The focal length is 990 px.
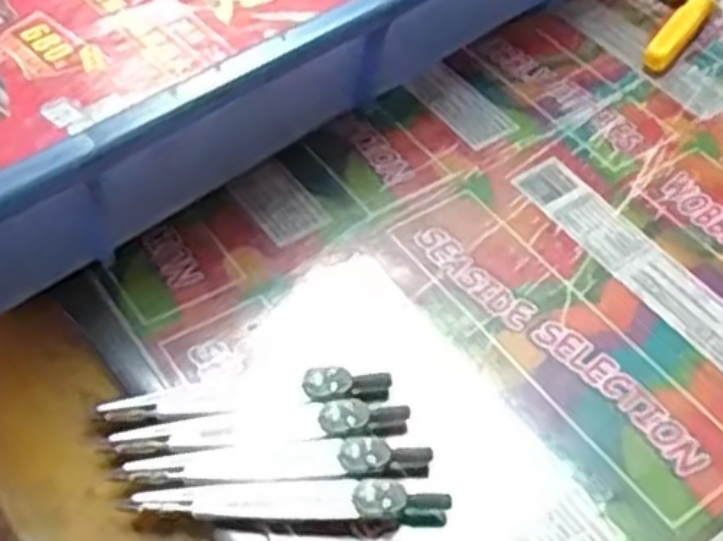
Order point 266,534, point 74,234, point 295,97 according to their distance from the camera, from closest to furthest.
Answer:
1. point 266,534
2. point 74,234
3. point 295,97

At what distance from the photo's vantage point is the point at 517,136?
486mm

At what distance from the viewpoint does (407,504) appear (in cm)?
34.9

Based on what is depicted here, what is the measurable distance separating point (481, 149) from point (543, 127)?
38 millimetres

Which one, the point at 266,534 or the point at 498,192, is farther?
the point at 498,192

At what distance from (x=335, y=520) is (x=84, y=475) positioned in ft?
0.30

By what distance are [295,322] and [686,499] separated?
0.527 ft

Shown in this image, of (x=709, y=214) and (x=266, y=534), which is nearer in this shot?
(x=266, y=534)

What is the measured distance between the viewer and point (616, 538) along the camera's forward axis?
1.166 ft

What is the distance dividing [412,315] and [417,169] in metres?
0.09

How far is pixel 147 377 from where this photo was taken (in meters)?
0.38

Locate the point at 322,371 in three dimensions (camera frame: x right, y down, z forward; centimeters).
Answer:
(-1.5, 3.8, 38.2)

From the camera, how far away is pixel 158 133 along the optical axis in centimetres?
36.4

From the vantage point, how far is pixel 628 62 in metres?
0.53

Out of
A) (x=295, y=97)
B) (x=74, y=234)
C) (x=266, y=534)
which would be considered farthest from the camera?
(x=295, y=97)

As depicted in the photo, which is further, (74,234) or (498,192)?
(498,192)

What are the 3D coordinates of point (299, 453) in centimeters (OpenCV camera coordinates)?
(-2.2, 6.5, 36.1)

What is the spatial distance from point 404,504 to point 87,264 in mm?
161

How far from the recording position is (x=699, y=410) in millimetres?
393

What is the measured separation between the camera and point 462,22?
1.608ft

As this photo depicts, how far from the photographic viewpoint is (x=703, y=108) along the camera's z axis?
20.00 inches

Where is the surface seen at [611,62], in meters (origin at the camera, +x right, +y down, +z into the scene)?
(0.134, -0.112, 0.528)

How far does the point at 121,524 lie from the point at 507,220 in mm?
214
